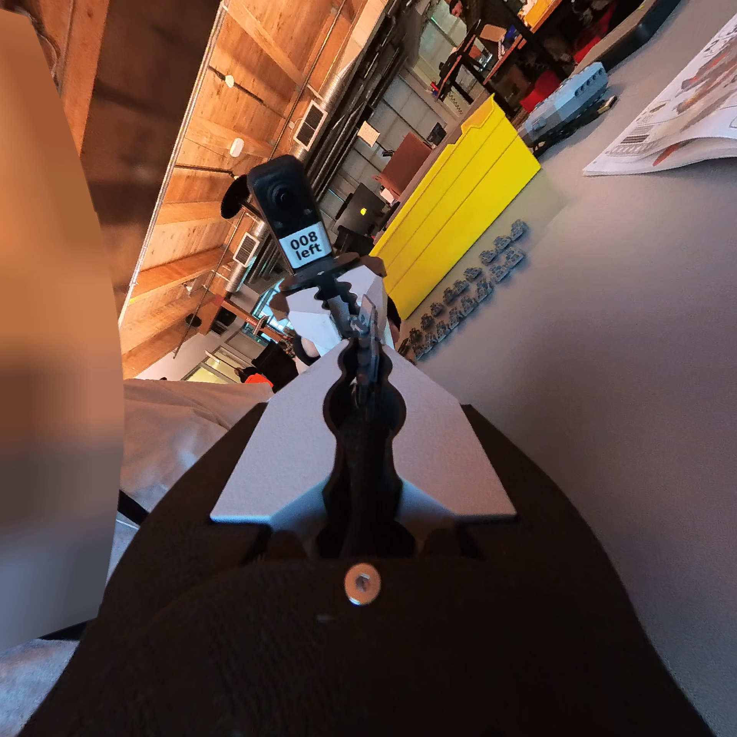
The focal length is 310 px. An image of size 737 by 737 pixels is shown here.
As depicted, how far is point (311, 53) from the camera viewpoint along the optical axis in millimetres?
4941

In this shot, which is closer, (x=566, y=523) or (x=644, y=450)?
(x=566, y=523)

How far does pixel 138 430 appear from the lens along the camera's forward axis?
32.1 cm

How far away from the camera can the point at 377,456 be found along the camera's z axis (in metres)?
0.266

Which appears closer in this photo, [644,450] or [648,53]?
[644,450]

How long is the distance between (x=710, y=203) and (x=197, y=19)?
4.082m

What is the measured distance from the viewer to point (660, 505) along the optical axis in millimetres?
103

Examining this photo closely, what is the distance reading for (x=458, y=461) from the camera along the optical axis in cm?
7.6

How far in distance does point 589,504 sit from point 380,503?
135 millimetres

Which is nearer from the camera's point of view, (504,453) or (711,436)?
(504,453)

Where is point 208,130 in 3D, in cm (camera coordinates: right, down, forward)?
(-210.1, -312.4, 406.3)

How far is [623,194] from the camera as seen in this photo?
0.713 ft

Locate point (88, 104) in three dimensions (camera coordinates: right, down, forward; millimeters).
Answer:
(-2048, -1927, 2262)

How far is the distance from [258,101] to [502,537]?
6180mm

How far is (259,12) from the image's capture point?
11.857ft

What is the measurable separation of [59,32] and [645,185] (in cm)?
350.8

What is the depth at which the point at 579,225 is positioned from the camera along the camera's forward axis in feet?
0.788
